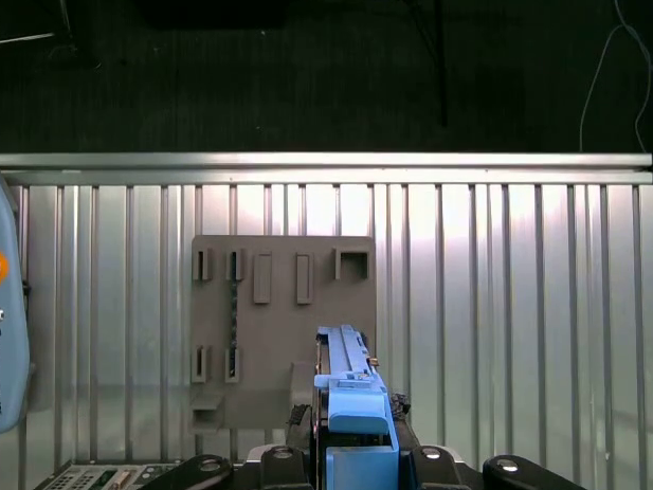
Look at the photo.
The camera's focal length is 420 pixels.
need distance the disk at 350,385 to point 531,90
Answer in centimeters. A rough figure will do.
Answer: 145 centimeters
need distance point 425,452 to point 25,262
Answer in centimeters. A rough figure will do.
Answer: 52 centimeters
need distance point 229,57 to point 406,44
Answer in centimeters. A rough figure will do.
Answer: 56 centimeters
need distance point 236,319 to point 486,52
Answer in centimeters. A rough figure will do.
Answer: 125 centimeters
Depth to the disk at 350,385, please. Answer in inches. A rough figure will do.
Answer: 5 inches
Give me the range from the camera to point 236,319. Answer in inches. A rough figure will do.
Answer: 18 inches
